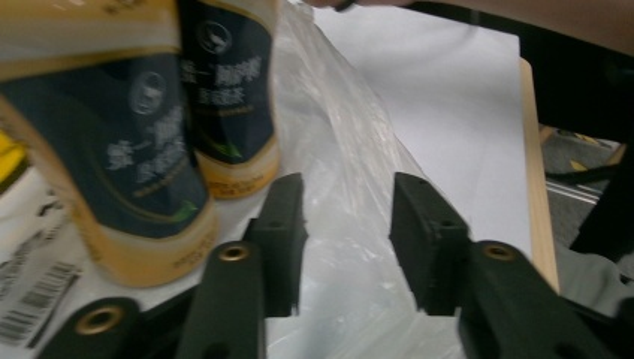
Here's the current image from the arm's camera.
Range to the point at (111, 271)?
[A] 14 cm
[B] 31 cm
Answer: A
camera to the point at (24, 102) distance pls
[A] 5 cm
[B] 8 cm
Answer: B
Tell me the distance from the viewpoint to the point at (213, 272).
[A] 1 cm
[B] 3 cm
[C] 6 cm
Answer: C
